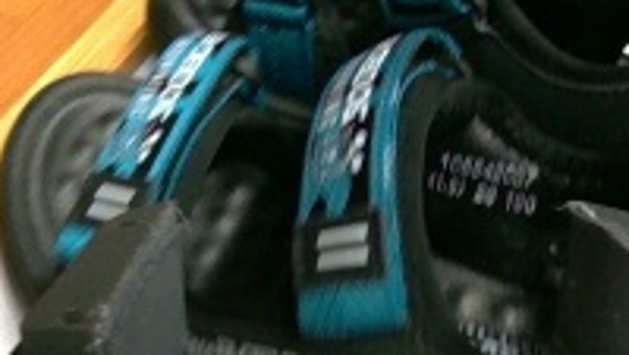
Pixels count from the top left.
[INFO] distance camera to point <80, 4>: 25 centimetres.
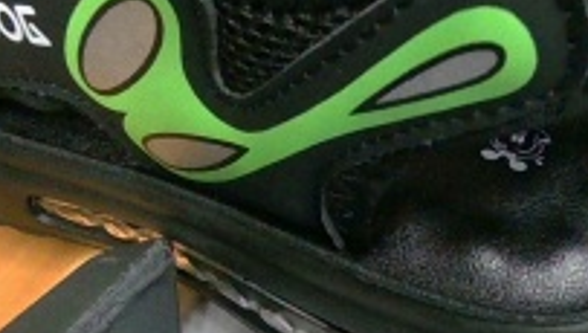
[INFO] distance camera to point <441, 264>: 8 centimetres.
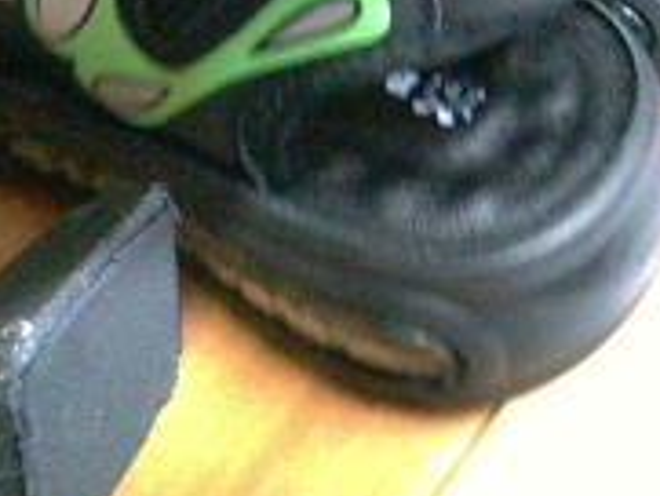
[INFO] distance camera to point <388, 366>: 12 centimetres.
